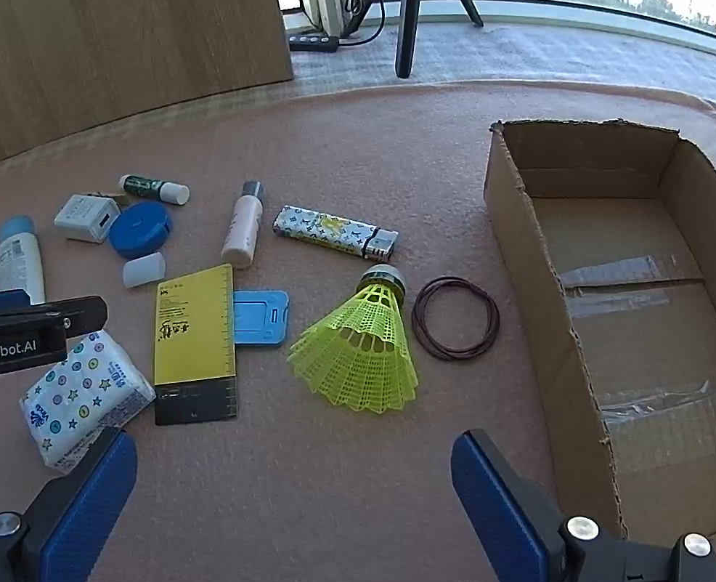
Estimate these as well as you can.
**Question:** For this image, is the camera closer to the surface at x=276, y=123 or not, when compared with the cardboard box? Reply YES or NO.
**Answer:** NO

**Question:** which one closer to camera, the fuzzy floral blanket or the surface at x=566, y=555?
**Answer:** The camera can't see the fuzzy floral blanket from here.

